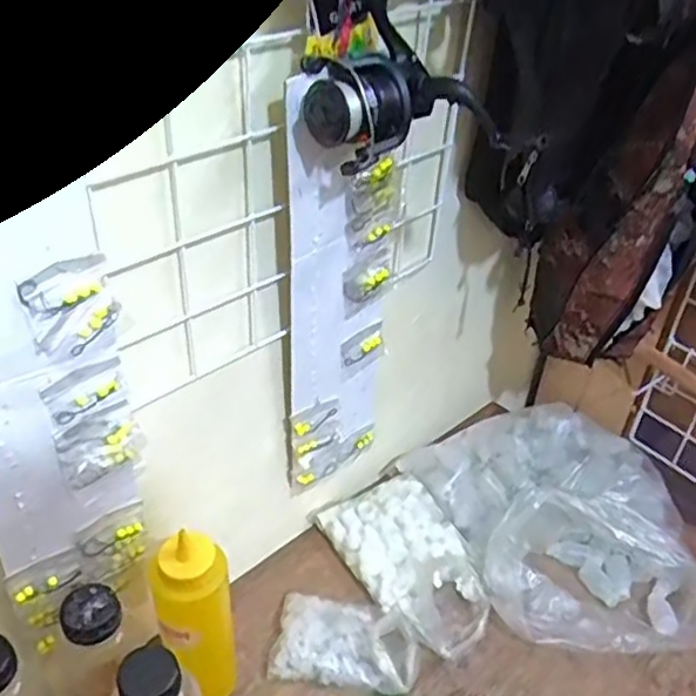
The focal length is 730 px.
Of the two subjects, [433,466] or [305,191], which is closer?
[305,191]

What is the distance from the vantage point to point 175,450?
0.64 meters

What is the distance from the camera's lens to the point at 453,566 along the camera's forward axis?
744 mm

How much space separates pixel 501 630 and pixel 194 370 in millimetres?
406

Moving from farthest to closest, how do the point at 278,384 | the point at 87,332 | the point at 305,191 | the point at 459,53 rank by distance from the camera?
the point at 278,384
the point at 459,53
the point at 305,191
the point at 87,332

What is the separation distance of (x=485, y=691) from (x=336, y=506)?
0.758ft

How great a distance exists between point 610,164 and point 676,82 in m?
0.08

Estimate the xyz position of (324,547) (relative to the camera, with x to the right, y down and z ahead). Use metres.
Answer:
(-0.025, 0.211, 0.773)

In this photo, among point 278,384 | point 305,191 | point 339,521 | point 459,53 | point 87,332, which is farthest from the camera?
point 339,521

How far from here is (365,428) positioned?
2.445ft

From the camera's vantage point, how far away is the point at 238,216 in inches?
20.34

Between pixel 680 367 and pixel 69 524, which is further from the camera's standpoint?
pixel 680 367

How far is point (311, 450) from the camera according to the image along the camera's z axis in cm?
69.1

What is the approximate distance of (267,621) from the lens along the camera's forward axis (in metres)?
0.71

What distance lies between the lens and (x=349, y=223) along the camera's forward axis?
556 millimetres

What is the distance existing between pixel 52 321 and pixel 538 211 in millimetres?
412

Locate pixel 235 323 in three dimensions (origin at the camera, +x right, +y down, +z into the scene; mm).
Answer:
(-88, -19, 576)

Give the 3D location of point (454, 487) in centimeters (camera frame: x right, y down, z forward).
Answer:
(11.6, 15.2, 79.7)

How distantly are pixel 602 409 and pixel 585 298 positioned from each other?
11.45 inches

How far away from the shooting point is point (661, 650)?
686mm

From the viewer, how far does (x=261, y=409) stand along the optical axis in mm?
666

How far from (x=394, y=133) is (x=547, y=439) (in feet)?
1.59

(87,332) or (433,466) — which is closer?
(87,332)
